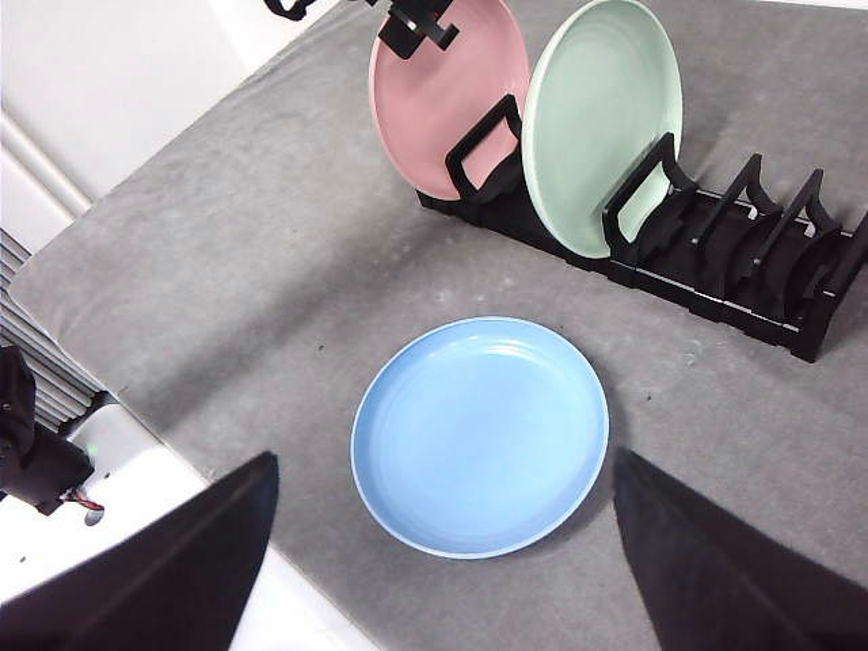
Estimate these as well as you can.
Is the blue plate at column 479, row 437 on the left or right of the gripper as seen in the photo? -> Easy: right.
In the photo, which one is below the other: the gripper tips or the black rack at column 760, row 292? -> In the photo, the gripper tips are below the black rack at column 760, row 292.
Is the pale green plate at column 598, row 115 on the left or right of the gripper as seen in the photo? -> Easy: right.
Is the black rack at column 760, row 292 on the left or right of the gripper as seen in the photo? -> Easy: right.
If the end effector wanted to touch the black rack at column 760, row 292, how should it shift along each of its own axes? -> It's 0.234 m right, 0.071 m down and 0.329 m forward in the gripper's frame.
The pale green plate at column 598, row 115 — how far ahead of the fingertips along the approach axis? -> Still 0.420 m.
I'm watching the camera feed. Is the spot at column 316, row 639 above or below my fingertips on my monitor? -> In the 2D image, the spot at column 316, row 639 is below the fingertips.
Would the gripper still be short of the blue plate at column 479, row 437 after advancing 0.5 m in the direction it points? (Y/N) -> N
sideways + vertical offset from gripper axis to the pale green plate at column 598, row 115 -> Go 0.125 m right and 0.049 m up.
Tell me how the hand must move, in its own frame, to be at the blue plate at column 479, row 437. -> The fingertips will meet the blue plate at column 479, row 437 after a gripper-frame move of 0.027 m right, 0.182 m down and 0.306 m forward.
